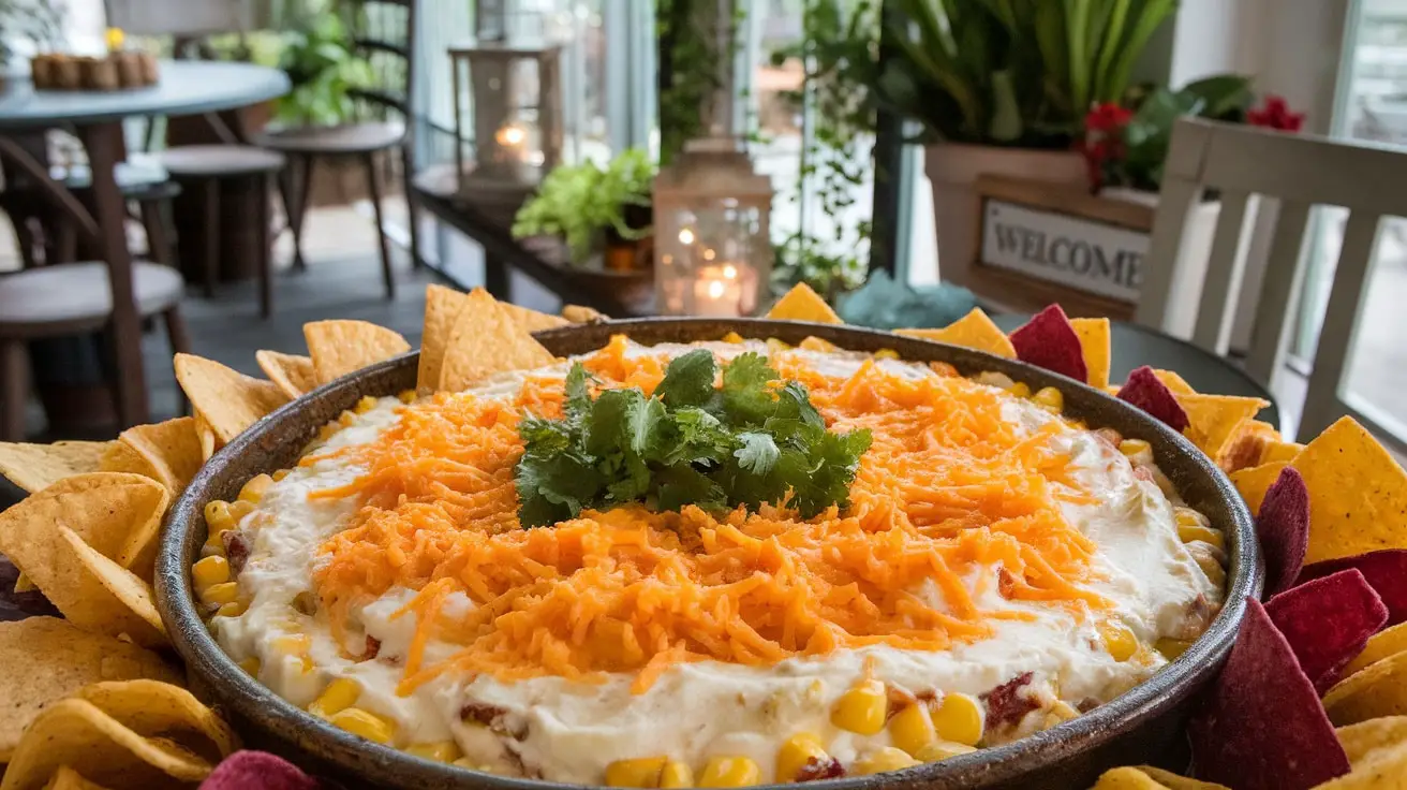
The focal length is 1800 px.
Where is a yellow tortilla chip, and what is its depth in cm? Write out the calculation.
Location: (163, 714)
Opposite edges: (86, 686), (238, 744)
Span in pixels = √((238 − 86)² + (744 − 686)²) = 163 px
Real span ≈ 3.9 cm
Distance from the camera = focal length × real span ÷ span in pixels = 1800 × 3.9 ÷ 163 = 43.1 cm
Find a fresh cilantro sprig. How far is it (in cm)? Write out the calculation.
Location: (685, 445)
Opposite edges: (522, 456), (869, 437)
Span in pixels = √((869 − 522)² + (456 − 437)²) = 348 px
Real span ≈ 9.6 cm
Distance from the camera = focal length × real span ÷ span in pixels = 1800 × 9.6 ÷ 348 = 49.7 cm
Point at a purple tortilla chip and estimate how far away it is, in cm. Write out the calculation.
Location: (1284, 529)
Opposite edges: (1277, 591), (1289, 466)
Span in pixels = √((1289 − 1277)² + (591 − 466)²) = 126 px
Real span ≈ 3.5 cm
Distance from the camera = focal length × real span ÷ span in pixels = 1800 × 3.5 ÷ 126 = 50.0 cm
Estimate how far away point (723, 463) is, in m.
0.504
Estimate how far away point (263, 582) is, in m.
0.485
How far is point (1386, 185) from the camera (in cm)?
75.0
